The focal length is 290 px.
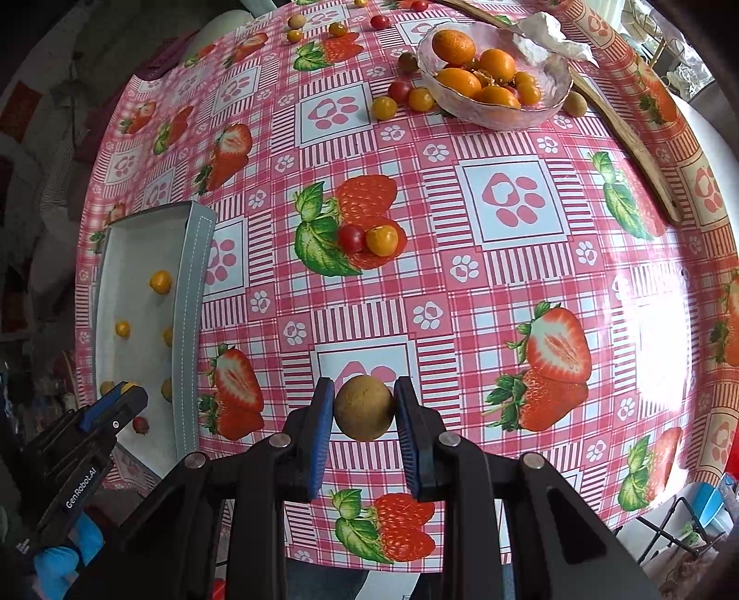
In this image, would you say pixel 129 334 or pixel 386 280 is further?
pixel 129 334

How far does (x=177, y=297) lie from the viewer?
205 mm

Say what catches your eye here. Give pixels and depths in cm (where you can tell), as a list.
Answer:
- round tan fruit [363, 408]: 11.0 cm
- yellow tomato [382, 241]: 18.0 cm
- glass bowl [496, 118]
- desk [531, 285]: 17.0 cm

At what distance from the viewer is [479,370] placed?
17.7 cm

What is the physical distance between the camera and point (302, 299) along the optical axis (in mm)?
212

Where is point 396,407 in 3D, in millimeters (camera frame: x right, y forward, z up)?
(14, 111, -38)

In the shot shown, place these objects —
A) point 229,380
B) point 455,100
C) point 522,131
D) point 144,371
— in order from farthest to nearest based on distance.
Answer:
point 144,371 > point 229,380 > point 522,131 > point 455,100

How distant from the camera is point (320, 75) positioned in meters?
0.223

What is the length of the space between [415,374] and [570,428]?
0.420 ft

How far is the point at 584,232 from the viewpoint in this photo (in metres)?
0.157

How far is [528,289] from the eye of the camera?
170 millimetres

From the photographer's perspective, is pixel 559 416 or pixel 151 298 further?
pixel 151 298

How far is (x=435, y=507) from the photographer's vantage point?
178 millimetres

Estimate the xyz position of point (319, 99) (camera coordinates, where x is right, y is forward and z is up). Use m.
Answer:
(-0.043, 0.221, 0.215)

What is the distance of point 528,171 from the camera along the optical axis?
171 millimetres

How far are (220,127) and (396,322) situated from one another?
0.309 meters

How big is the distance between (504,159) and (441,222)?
7.8 centimetres

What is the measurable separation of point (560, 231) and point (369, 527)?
27.6cm
